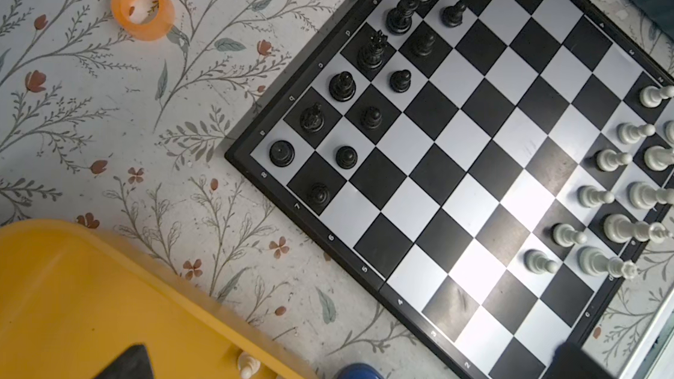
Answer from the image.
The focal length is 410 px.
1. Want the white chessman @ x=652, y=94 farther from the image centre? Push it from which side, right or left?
Left.
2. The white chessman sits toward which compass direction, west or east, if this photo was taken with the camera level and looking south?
West.
